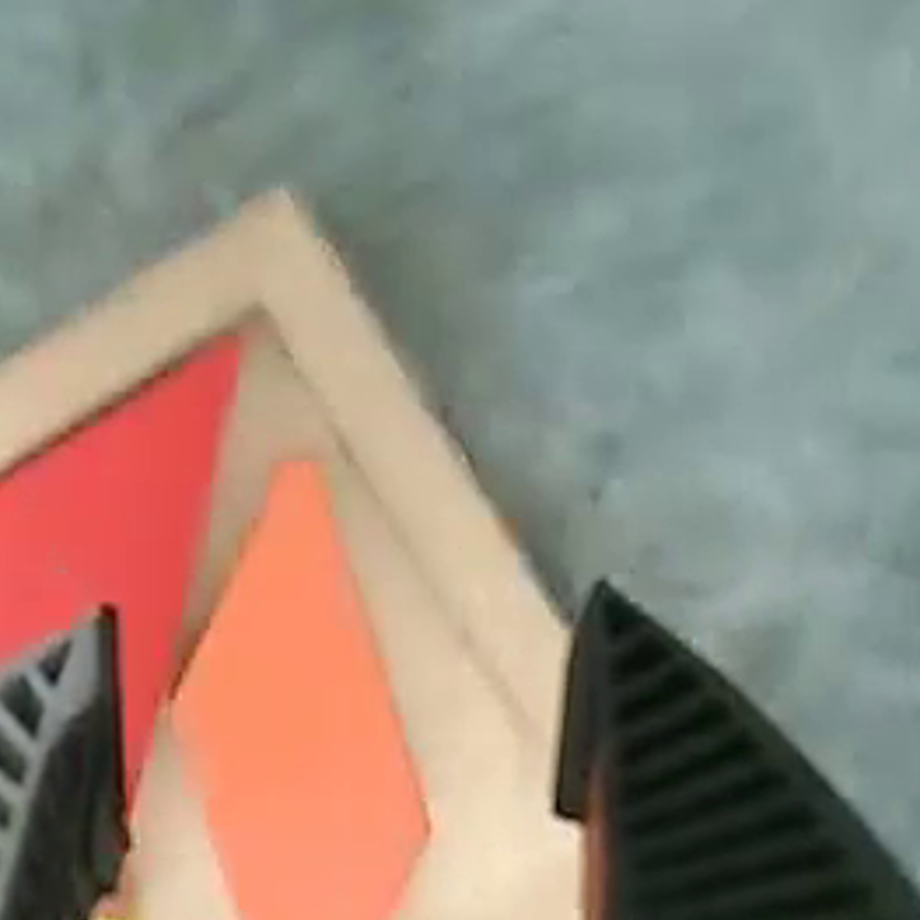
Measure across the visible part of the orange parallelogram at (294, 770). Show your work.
Real span ~ 2.3 cm
Endpoints: (203, 800), (406, 735)
Apparent span = sqrt((406 - 203)**2 + (800 - 735)**2) = 213 px
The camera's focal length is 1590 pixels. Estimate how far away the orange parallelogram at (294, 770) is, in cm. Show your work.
Depth = focal length * real span / apparent span = 1590 * 2.3 / 213 = 17.2 cm
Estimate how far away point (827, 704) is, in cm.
18.4
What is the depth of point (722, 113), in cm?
17.1
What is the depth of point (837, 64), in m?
0.17
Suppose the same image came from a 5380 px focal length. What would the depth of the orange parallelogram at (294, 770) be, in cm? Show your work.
Depth = focal length * real span / apparent span = 5380 * 2.3 / 213 = 58.1 cm
